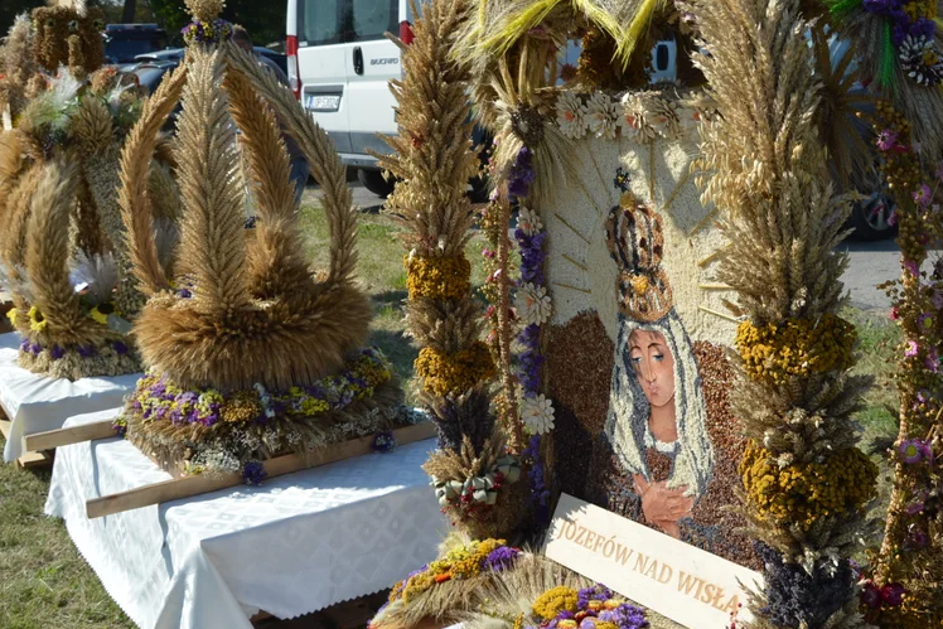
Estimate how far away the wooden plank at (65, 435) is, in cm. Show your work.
Opposite edges: (24, 445), (116, 426)
True size ≈ 35.7 cm
Size in the image = √((116 − 24)² + (445 − 426)²) = 94 px
Focal length ≈ 1020 px
Distance from the camera = focal length × true size / size in the image = 1020 × 35.7 / 94 = 387.4 cm
